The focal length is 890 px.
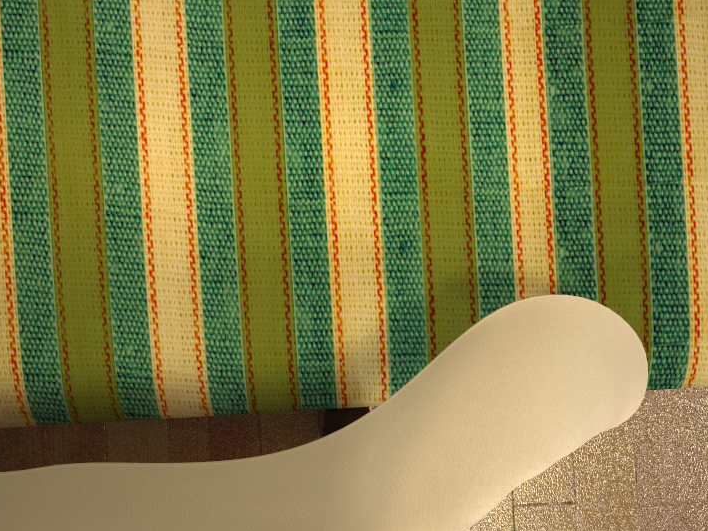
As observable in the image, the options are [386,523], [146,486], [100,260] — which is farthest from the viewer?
[100,260]

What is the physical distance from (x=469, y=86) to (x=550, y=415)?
1.34 feet

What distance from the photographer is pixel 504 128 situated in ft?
3.06

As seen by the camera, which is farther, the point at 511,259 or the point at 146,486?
the point at 511,259

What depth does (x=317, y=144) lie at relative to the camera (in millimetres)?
929

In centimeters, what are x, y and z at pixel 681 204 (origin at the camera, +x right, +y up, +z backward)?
(34, 6, -93)

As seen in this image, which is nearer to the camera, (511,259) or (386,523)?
(386,523)

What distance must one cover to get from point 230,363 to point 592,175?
0.43m

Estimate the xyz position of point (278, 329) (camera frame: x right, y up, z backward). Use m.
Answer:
(-0.08, -0.07, -0.93)

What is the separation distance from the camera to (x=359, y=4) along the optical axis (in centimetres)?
93

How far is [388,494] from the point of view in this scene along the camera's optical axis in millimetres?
579

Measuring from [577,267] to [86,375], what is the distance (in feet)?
1.73

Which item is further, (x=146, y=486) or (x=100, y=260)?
(x=100, y=260)

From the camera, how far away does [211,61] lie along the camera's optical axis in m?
0.93

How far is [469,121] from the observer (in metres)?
0.93

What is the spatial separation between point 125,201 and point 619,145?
20.4 inches

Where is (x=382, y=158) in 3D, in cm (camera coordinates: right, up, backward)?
(3, 11, -93)

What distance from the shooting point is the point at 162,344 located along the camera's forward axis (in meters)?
0.92

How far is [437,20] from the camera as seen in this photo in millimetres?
934

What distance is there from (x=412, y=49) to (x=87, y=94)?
342 mm

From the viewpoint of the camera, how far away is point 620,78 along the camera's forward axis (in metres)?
0.94

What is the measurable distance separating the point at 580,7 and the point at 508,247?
0.86 feet

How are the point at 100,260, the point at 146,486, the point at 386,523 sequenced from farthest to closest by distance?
the point at 100,260, the point at 146,486, the point at 386,523
